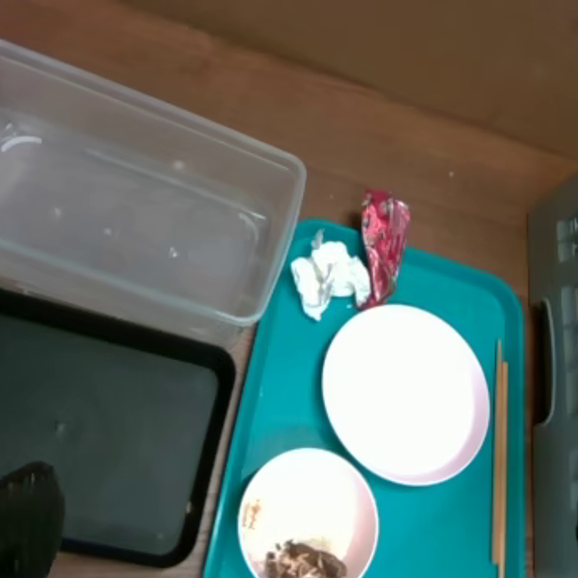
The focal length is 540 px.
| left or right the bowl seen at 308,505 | Left |
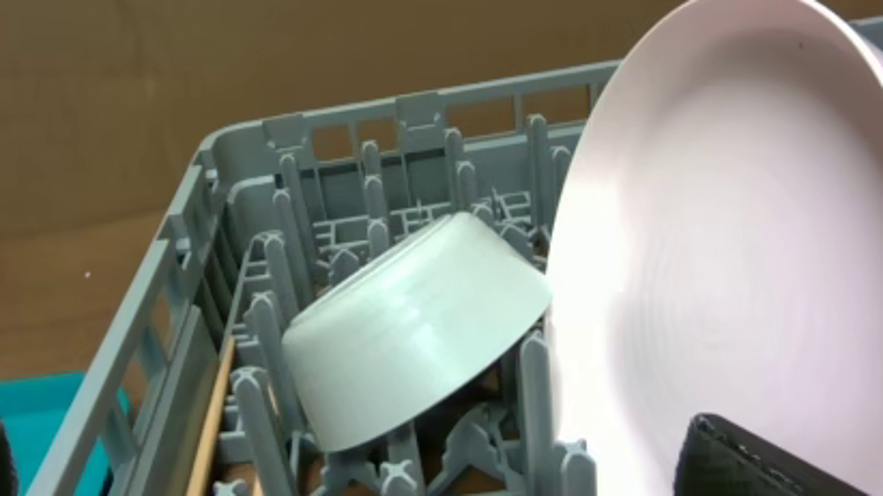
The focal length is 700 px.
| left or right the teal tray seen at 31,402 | Left |
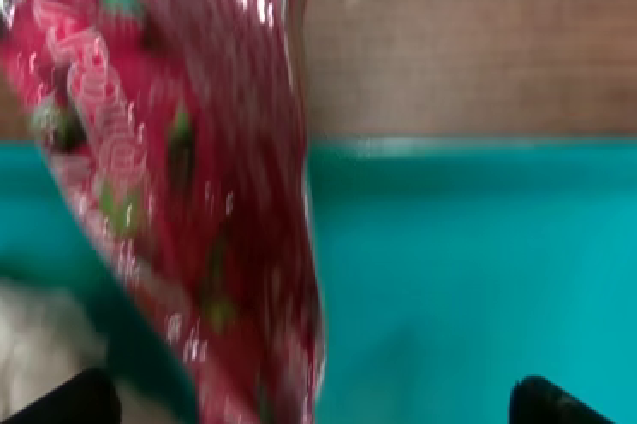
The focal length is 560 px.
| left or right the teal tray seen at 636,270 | Right |
